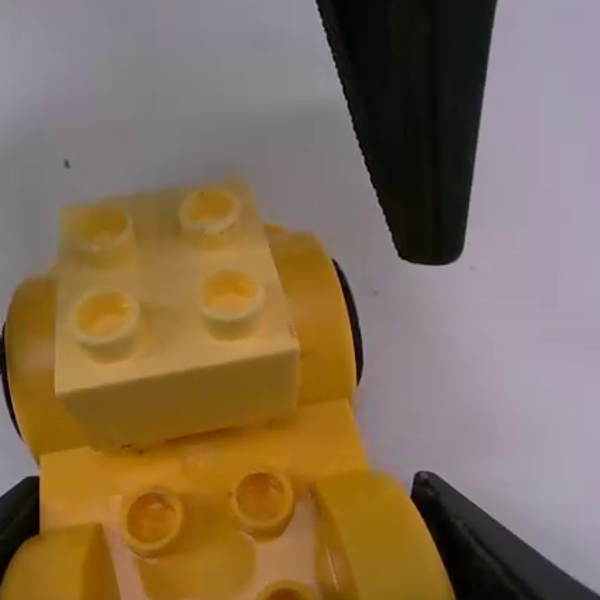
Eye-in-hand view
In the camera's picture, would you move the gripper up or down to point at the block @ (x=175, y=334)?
up
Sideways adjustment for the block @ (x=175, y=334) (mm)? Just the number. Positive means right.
-8
